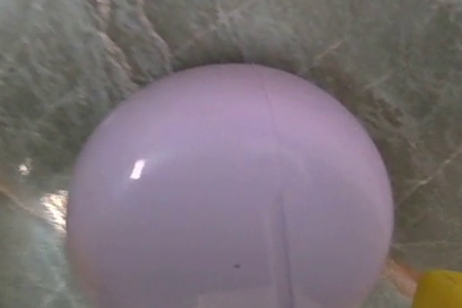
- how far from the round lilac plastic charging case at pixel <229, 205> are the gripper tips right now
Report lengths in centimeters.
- roughly 2.9 cm
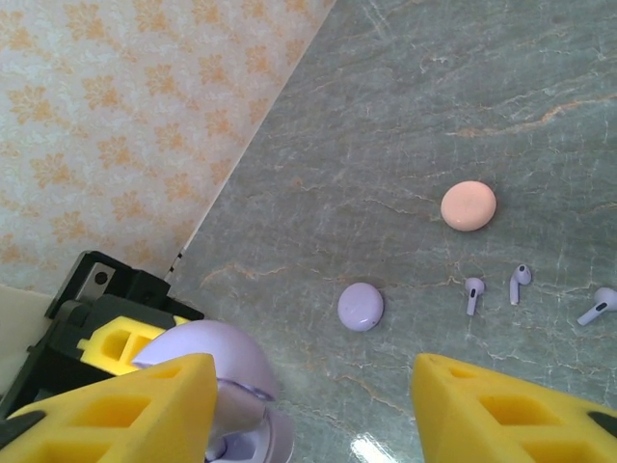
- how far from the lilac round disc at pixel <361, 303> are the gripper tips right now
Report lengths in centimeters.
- roughly 29.2 cm
